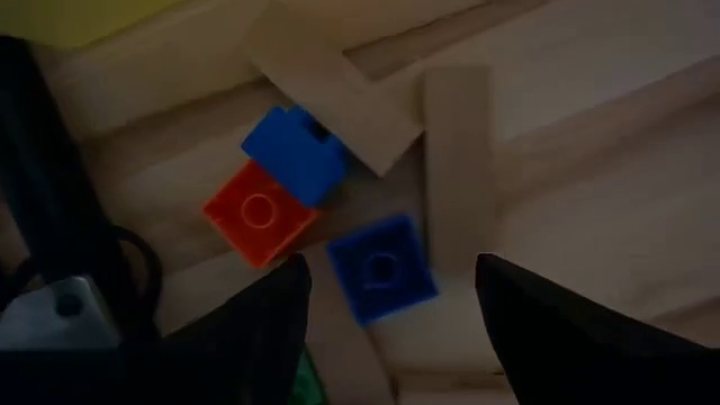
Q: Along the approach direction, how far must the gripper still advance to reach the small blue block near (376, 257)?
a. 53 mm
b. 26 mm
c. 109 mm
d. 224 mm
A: b. 26 mm
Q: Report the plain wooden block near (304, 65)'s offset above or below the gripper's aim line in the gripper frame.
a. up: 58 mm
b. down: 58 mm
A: a. up: 58 mm
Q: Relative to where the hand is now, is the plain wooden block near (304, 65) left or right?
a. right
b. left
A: b. left
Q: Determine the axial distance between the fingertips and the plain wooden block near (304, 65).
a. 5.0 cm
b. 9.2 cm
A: a. 5.0 cm
